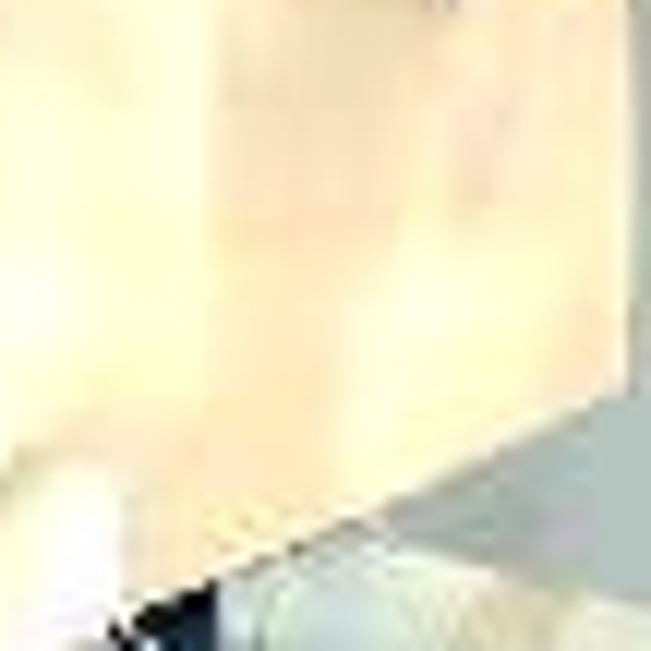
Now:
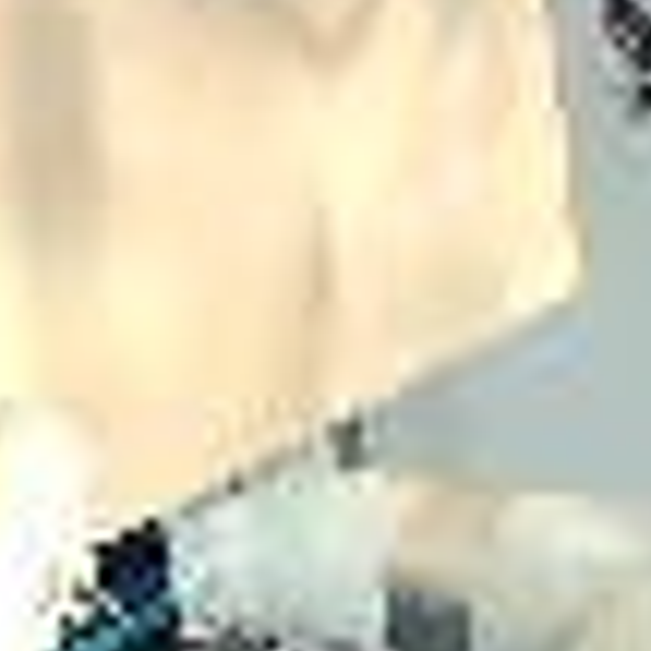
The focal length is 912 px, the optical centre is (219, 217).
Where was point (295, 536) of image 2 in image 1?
[351, 614]
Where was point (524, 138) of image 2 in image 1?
[603, 229]
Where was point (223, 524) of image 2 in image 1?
[277, 592]
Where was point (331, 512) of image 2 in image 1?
[389, 594]
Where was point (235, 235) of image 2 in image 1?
[316, 296]
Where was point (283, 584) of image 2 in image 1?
out of view
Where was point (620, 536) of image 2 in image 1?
out of view
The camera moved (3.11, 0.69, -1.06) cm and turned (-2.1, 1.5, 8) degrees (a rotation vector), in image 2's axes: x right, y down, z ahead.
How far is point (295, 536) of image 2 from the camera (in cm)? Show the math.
Match in image 1: (351, 614)
Lens distortion: too large to triangulate
Depth by eye ≈ 43.6 cm
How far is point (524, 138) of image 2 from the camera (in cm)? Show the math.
Match in image 1: (603, 229)
Lens distortion: too large to triangulate
Depth by eye ≈ 66.6 cm
